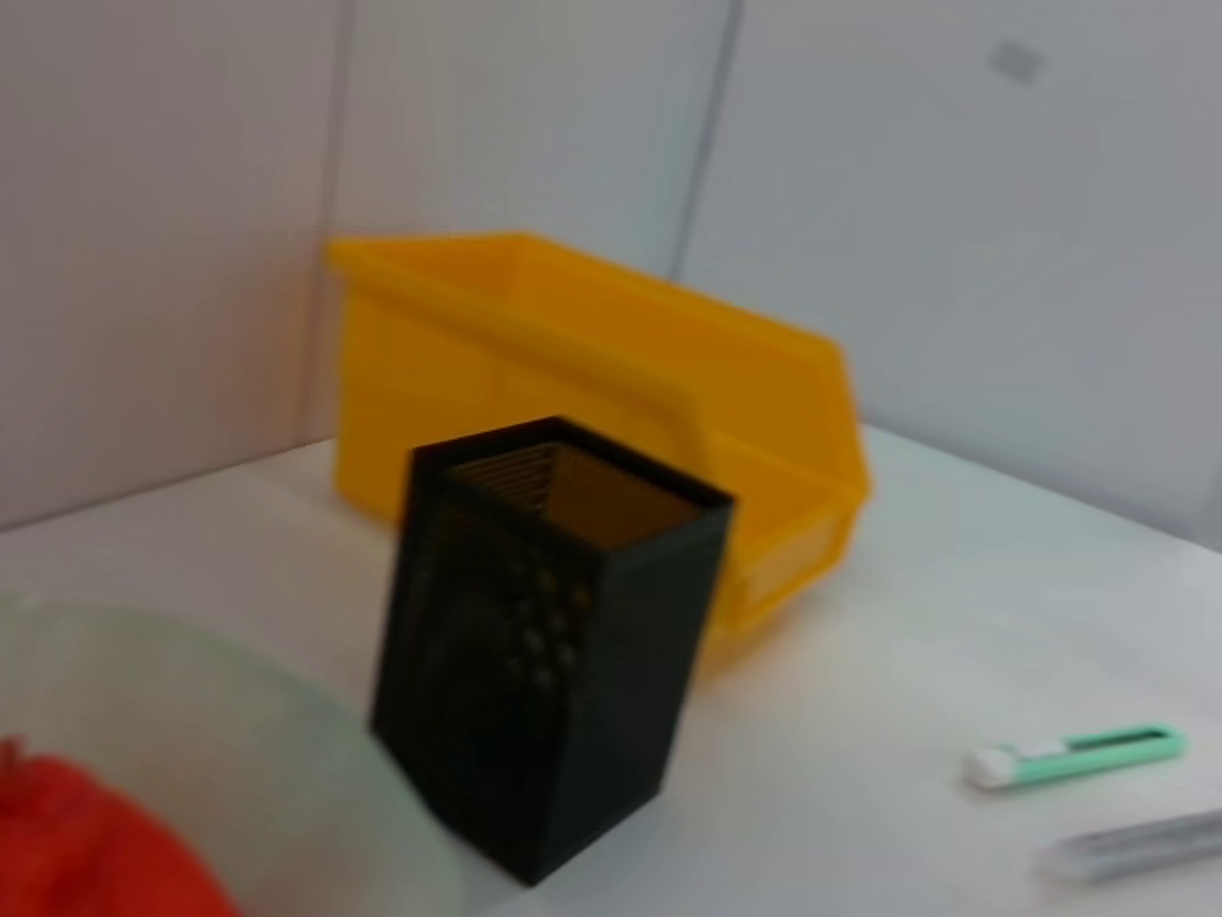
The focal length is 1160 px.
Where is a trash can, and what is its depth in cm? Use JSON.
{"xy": [573, 383], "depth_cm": 43.9}
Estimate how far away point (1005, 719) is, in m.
0.486
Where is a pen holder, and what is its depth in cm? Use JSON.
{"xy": [543, 648], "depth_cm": 31.0}
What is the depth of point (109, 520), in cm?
47.2
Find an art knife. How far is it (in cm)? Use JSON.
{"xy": [1070, 755], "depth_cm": 44.9}
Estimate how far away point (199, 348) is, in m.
0.499
